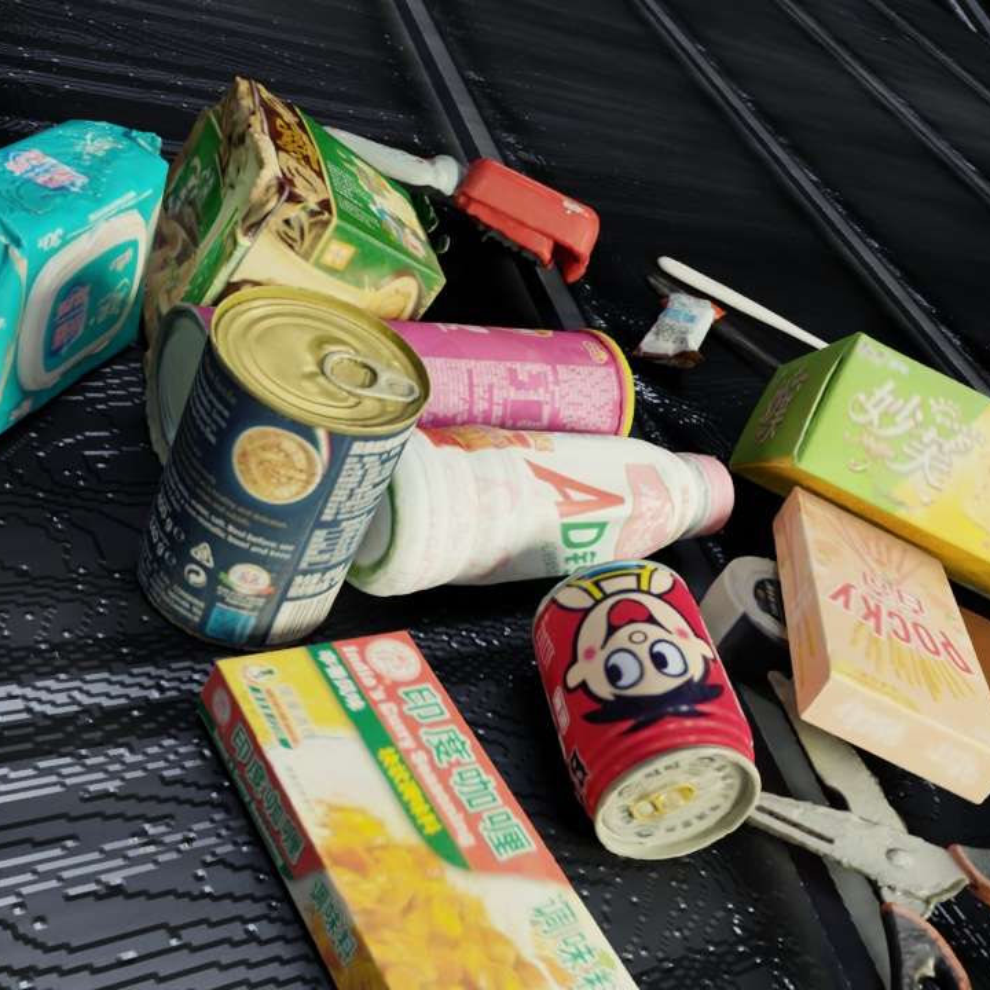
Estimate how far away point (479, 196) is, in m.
0.698
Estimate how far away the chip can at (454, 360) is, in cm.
55.8
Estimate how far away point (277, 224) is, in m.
0.531
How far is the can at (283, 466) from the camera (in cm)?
44.6
